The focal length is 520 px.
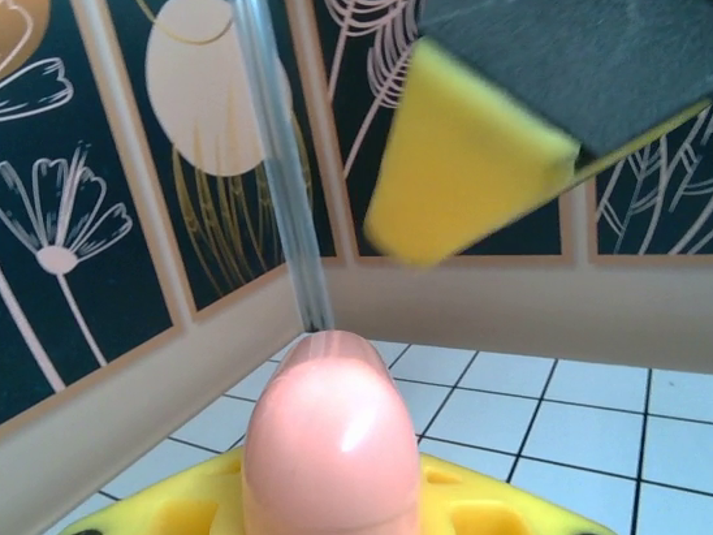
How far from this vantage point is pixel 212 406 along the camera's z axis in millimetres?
672

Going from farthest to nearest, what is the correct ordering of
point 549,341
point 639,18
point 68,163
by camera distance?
point 549,341 > point 68,163 > point 639,18

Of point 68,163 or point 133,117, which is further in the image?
point 133,117

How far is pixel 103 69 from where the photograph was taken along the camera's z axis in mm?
587

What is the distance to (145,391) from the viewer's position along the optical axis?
2.064ft

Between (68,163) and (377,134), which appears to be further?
(377,134)

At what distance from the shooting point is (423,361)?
0.70 meters

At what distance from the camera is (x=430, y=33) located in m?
0.09

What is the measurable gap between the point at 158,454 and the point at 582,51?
0.62 meters

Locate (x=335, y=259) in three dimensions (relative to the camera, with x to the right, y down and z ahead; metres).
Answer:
(-0.037, -0.013, 0.867)

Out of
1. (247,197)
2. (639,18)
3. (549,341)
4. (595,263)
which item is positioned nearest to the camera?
(639,18)

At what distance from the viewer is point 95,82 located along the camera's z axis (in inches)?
22.79

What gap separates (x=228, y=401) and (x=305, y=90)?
470 mm

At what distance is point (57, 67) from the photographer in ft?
1.78

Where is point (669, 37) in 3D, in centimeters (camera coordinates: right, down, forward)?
(4.9, -3.6, 8.3)

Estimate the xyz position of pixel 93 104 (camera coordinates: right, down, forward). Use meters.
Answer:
(-0.300, -0.185, 0.576)

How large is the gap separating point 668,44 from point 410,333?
0.76 m

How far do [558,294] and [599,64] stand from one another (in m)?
0.66

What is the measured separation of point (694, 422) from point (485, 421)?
19.3 cm

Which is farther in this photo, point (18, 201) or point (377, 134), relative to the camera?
point (377, 134)

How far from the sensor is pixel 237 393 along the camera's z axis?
0.69 m

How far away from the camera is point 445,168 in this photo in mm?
93

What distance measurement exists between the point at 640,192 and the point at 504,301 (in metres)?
0.22
